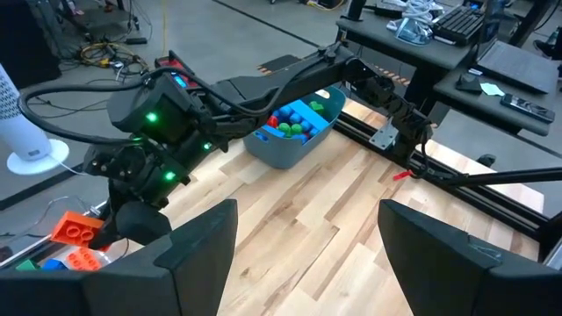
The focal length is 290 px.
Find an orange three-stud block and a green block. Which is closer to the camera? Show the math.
Orange three-stud block: pixel (76, 228), depth ~ 34.8 cm
Green block: pixel (295, 128), depth ~ 72.0 cm
Compare the depths: 34.8 < 72.0
Answer: orange three-stud block
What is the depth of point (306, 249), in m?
0.563
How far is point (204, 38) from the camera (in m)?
3.153
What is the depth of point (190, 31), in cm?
324.0
